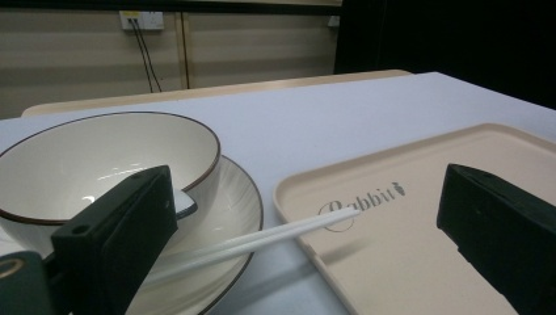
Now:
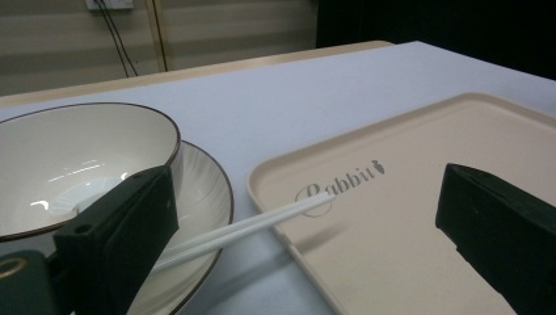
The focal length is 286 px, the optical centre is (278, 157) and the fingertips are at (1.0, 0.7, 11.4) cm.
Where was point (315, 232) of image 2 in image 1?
[338, 245]
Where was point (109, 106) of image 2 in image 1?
[155, 116]
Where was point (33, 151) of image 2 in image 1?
[87, 151]
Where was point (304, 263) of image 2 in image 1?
[328, 273]
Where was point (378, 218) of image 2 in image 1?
[398, 237]
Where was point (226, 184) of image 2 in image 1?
[255, 195]
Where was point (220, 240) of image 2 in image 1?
[247, 246]
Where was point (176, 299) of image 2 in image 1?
[208, 298]
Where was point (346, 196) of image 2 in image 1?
[368, 214]
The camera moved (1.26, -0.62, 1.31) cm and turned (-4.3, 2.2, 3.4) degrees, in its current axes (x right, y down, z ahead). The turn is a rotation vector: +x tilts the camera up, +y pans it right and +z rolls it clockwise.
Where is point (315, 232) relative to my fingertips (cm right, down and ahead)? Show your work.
Same point in image 1: (338, 245)
Lens distortion: small
Without the rotation = (338, 245) rotated by (4.3, -2.2, -3.4) degrees = (330, 218)
Parallax in x = 330 - 315 = 15 px
Pixels from centre = 330 - 278 = 52 px
Depth = (focal length * move right - pixels from centre * move ahead) / parallax = (286 * 1.26 - 52 * 1.31) / 15 = (360.36 - 68.12) / 15 = 292.24 / 15 = 19.5 cm
Right of the camera = (x - centre x) * depth / focal length = (315 - 278) * 19.5 / 286 = 2.5 cm
Down from the camera = (y - centre y) * depth / focal length = (232 - 157) * 19.5 / 286 = 5.1 cm
Offset = (right, down, depth) - fingertips = (2.5, 5.1, 19.5) - (1.0, 0.7, 11.4) = (1.5, 4.4, 8.1) cm
Is that point where the fingertips would close? no
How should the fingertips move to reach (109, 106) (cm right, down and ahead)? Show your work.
Same point in image 1: (155, 116)
Lens distortion: small
Without the rotation = (155, 116) rotated by (4.3, -2.2, -3.4) degrees = (137, 101)
Parallax in x = 137 - 109 = 28 px
Pixels from centre = 137 - 278 = -141 px
Depth = (focal length * move right - pixels from centre * move ahead) / parallax = (286 * 1.26 - (-141) * 1.31) / 28 = (360.36 - (-184.71)) / 28 = 545.07 / 28 = 19.5 cm
Right of the camera = (x - centre x) * depth / focal length = (109 - 278) * 19.5 / 286 = -11.5 cm
Down from the camera = (y - centre y) * depth / focal length = (106 - 157) * 19.5 / 286 = -3.5 cm
Offset = (right, down, depth) - fingertips = (-11.5, -3.5, 19.5) - (1.0, 0.7, 11.4) = (-12.5, -4.2, 8.1) cm
Is that point where the fingertips would close? no
